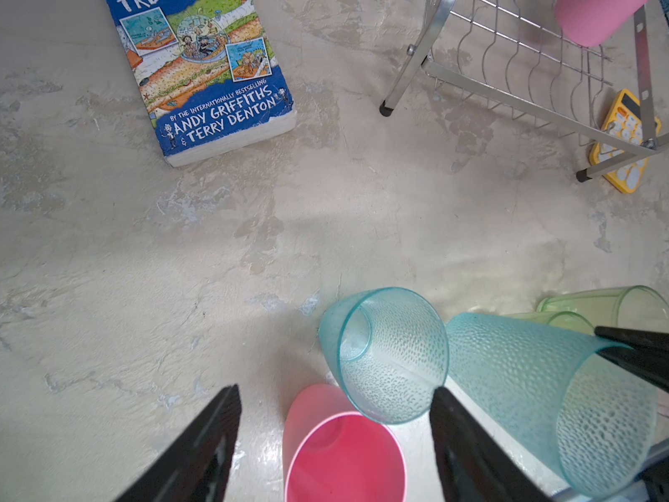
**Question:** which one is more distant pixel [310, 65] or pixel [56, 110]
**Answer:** Pixel [310, 65].

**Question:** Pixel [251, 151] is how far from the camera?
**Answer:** 0.292 m.

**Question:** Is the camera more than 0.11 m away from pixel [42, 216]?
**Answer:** Yes.

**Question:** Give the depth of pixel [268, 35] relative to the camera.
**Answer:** 0.314 m.

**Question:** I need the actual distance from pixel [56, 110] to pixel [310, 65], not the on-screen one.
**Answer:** 0.252 m.

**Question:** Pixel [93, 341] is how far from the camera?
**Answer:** 0.239 m.

